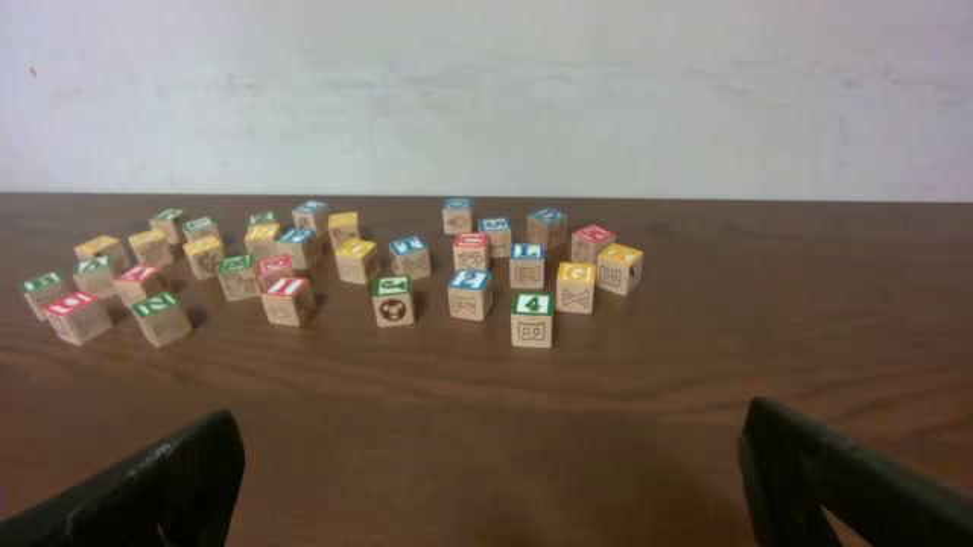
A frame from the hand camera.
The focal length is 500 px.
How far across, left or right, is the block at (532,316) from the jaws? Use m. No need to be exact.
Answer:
Right 0.04 m
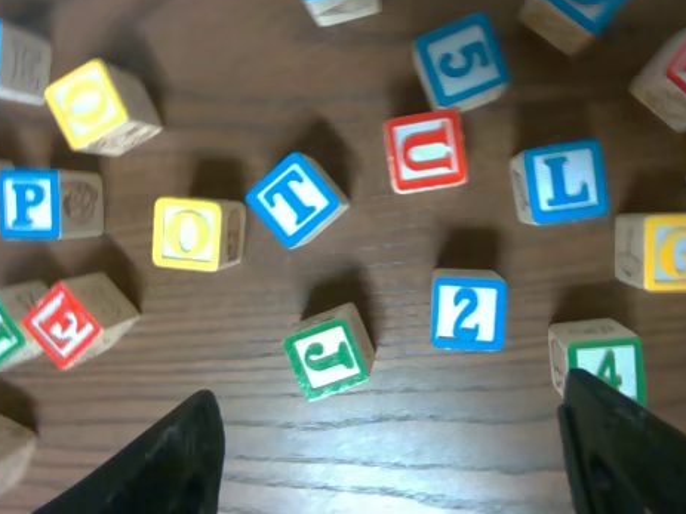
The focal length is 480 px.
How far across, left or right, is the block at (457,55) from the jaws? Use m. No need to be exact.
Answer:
Right 0.03 m
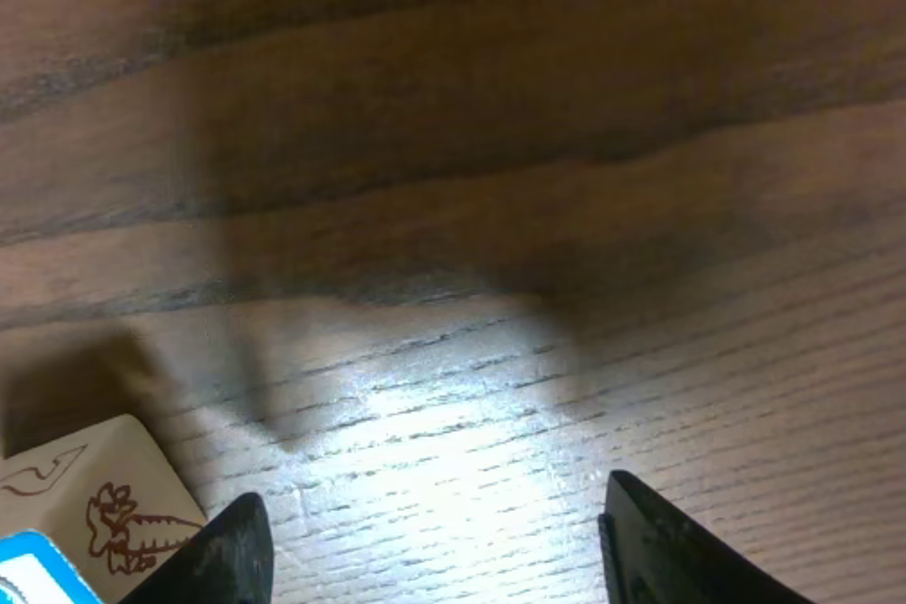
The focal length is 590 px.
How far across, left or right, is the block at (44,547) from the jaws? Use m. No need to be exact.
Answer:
Left 0.05 m
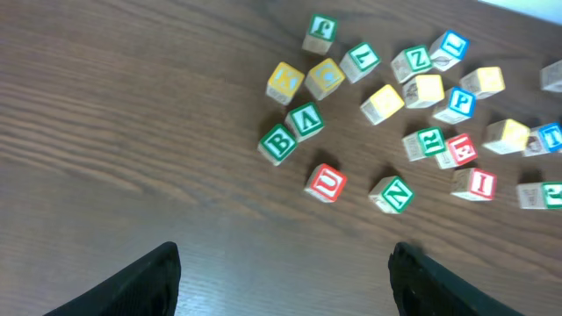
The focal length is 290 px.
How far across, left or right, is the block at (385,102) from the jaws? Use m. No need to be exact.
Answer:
Right 0.11 m
